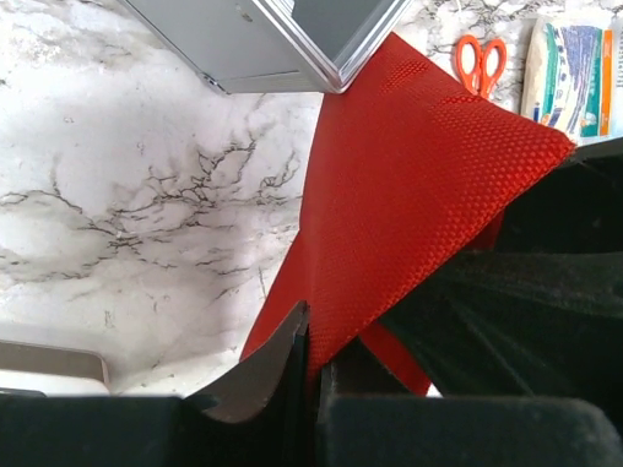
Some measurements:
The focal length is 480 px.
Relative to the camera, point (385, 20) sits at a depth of one hundred forty-two millimetres.
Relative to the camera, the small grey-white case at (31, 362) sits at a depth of two hundred sixteen millimetres.
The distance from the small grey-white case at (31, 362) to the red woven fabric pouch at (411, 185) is one hundred ninety-six millimetres.
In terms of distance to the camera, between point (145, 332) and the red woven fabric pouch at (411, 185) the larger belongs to point (145, 332).
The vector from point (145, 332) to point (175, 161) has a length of ninety millimetres.
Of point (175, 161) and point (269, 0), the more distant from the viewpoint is point (175, 161).
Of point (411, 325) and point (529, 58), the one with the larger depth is point (529, 58).
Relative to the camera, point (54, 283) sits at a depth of two hundred twenty-nine millimetres.
